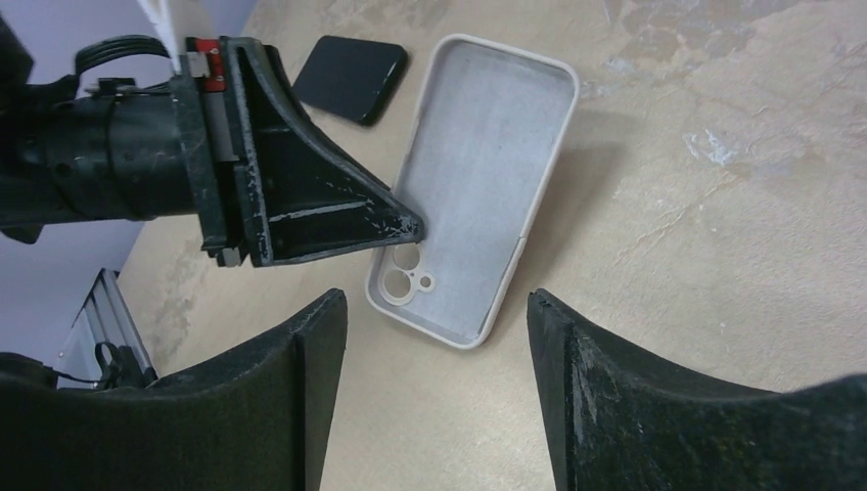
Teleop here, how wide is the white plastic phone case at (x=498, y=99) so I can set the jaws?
75 mm

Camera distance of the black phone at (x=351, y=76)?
380 mm

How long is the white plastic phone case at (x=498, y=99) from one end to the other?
154 mm

